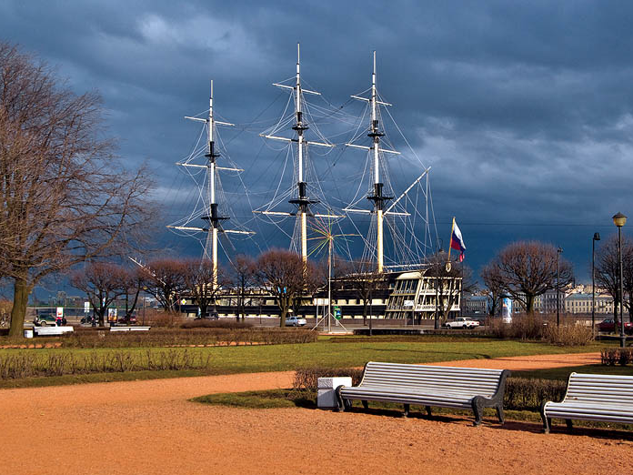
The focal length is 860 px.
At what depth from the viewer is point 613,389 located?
11.5 meters

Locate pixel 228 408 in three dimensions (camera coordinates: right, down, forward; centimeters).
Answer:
(-149, 293, 1523)

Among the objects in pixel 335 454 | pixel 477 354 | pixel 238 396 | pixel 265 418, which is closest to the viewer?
pixel 335 454

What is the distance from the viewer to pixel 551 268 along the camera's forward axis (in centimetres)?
6879

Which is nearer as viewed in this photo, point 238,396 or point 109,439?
point 109,439

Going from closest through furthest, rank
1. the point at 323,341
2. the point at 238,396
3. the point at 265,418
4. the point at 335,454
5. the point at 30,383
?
the point at 335,454 < the point at 265,418 < the point at 238,396 < the point at 30,383 < the point at 323,341

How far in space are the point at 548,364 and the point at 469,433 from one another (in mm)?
14357

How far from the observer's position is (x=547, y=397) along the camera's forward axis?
44.2 feet

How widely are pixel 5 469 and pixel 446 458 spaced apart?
195 inches

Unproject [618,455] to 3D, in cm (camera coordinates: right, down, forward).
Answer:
(360, 260, 1010)

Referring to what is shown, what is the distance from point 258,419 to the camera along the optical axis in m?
13.7

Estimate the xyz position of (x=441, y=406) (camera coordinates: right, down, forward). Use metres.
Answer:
(1.89, 2.54, 12.99)

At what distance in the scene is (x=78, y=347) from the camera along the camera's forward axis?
3441 cm

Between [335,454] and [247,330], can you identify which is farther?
[247,330]

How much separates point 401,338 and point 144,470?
110 feet

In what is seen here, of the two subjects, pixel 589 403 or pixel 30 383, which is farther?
pixel 30 383

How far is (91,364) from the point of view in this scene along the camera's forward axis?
23.2 metres

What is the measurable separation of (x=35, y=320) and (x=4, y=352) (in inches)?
1727

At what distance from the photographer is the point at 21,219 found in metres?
35.4

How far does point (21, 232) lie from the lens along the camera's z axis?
34102 millimetres

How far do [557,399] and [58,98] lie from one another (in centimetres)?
3214

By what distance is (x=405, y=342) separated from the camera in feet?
130

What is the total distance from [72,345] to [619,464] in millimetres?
28665
